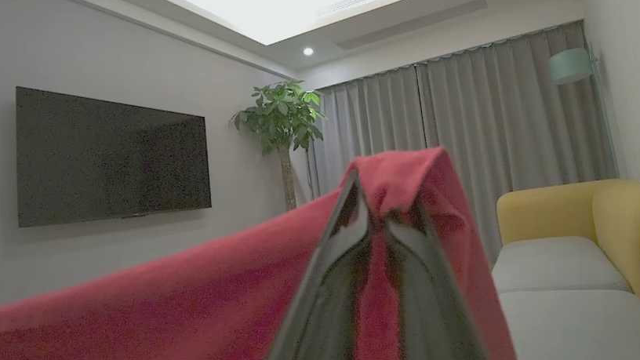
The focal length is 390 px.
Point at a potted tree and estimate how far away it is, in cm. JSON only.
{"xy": [278, 119], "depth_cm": 352.2}
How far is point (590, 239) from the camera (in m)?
2.47
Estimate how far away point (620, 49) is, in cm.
243.5
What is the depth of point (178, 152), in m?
2.76
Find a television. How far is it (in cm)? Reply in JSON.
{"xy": [111, 157], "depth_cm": 232.9}
